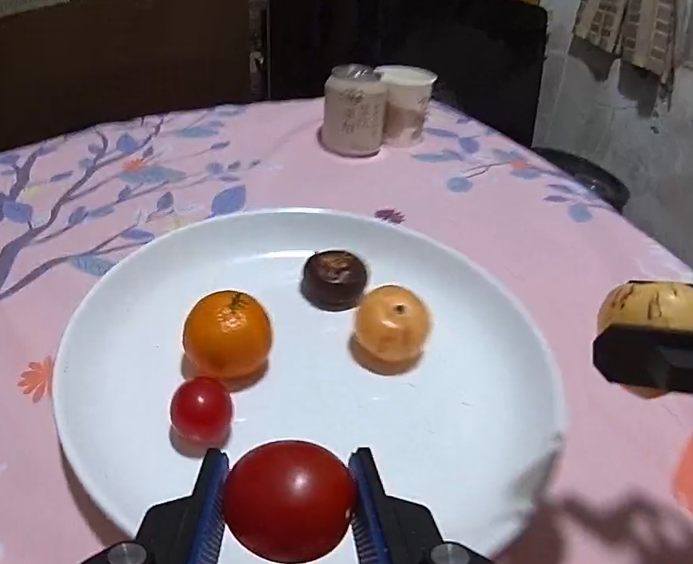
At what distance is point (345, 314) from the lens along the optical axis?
302 mm

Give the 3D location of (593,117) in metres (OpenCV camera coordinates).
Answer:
(0.878, -0.597, 1.518)

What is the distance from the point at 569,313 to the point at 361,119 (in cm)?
28.6

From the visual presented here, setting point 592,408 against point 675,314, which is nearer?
point 675,314

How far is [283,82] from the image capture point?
124.1cm

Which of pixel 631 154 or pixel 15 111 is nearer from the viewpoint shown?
pixel 15 111

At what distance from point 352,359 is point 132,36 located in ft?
3.819

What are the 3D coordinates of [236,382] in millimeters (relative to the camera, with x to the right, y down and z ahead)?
(-57, 51, 247)

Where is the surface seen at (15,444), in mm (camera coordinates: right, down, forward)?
(-167, 79, 198)

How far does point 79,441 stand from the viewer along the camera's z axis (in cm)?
17.4

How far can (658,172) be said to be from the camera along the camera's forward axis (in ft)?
4.413

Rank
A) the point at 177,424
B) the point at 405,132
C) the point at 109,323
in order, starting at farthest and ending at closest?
1. the point at 405,132
2. the point at 109,323
3. the point at 177,424

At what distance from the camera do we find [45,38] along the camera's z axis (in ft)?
3.095

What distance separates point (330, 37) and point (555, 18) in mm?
909

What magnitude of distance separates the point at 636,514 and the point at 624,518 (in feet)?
0.034

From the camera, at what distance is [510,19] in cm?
142.4

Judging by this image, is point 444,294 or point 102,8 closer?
point 444,294

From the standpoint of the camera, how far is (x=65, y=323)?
26.9cm

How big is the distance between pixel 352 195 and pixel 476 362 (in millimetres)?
223

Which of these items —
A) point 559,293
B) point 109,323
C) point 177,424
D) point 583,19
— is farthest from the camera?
point 583,19

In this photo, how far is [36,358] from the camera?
24.3 centimetres

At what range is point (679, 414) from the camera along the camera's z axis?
272 mm

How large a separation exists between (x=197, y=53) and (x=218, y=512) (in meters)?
1.301
